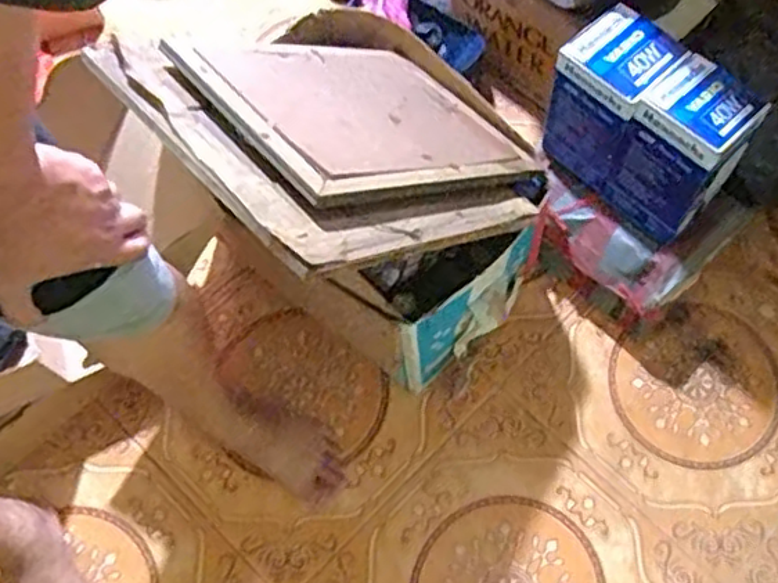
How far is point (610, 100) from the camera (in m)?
1.002
